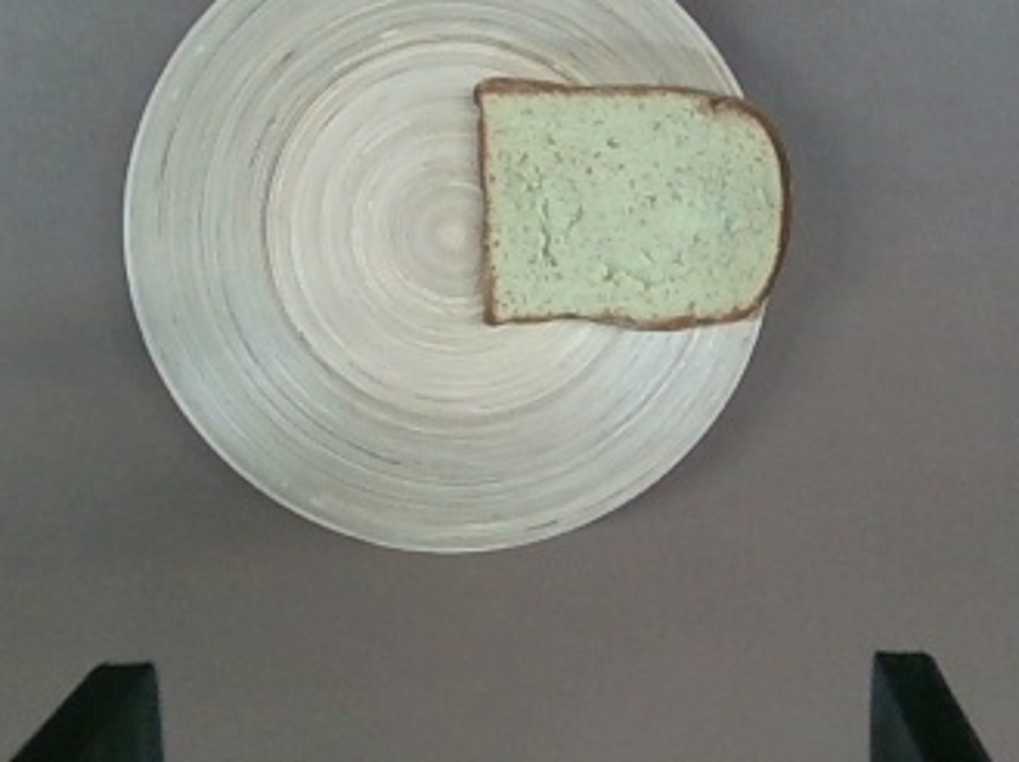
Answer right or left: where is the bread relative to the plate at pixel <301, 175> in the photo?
Right
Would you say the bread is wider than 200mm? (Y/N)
N
